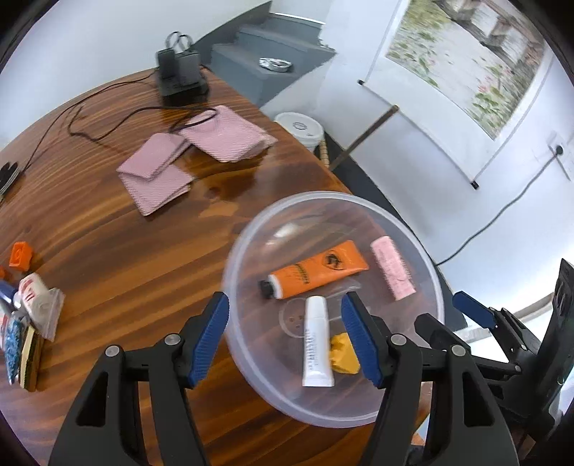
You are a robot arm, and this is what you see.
In a horizontally flipped, selfie-style version of this photo, is the pink roller on the right or left?
left
Between the pink roller and the image centre, which has the smaller pixel x-coordinate, the object or the centre?
the centre
